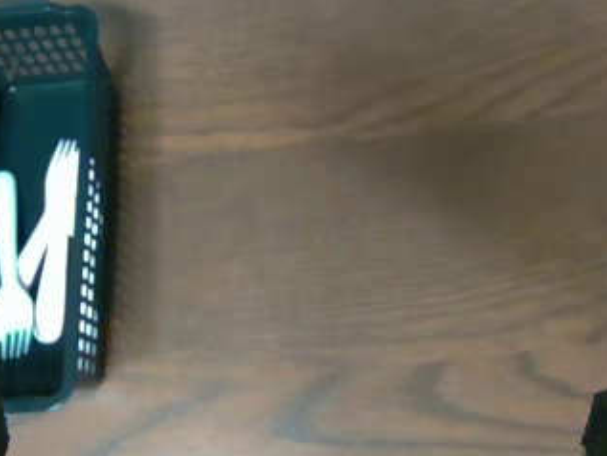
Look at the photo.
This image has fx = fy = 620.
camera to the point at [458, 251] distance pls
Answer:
It's about 47.0 cm away.
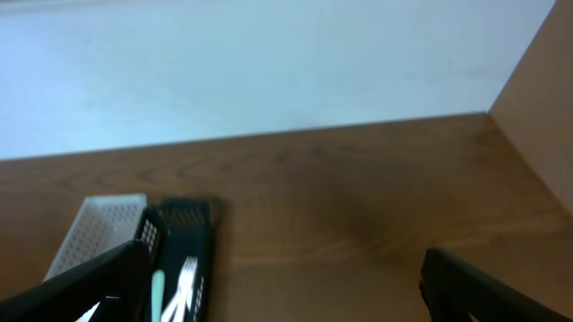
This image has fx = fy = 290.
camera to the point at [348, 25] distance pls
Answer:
It's about 55.1 cm away.
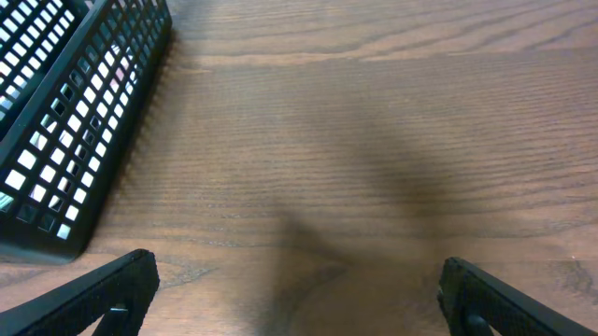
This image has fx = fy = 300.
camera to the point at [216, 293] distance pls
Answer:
It's about 18.3 cm away.
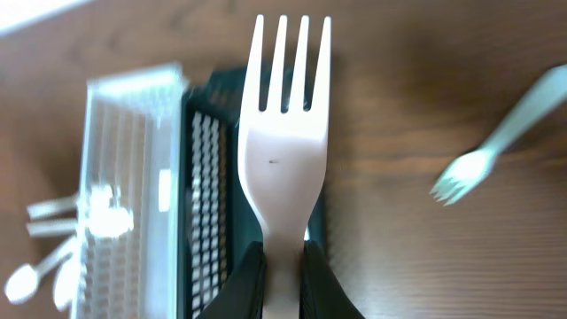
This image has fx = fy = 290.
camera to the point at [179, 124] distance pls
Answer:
It's about 26.7 cm away.
